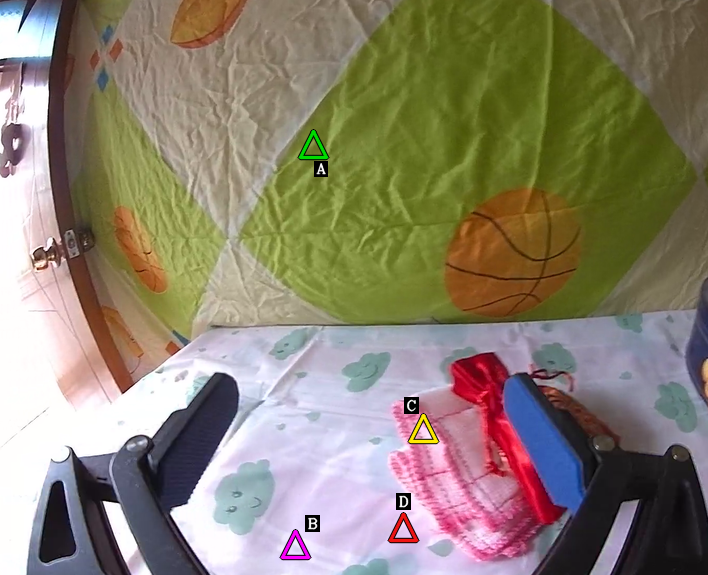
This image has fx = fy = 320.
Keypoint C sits 17.8cm from the camera.
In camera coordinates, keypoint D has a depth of 14.9cm.
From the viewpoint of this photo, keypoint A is 29.3cm away.
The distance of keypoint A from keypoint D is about 32.7cm.
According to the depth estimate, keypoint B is 14.5cm from the camera.
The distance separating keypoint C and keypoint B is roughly 11.1cm.
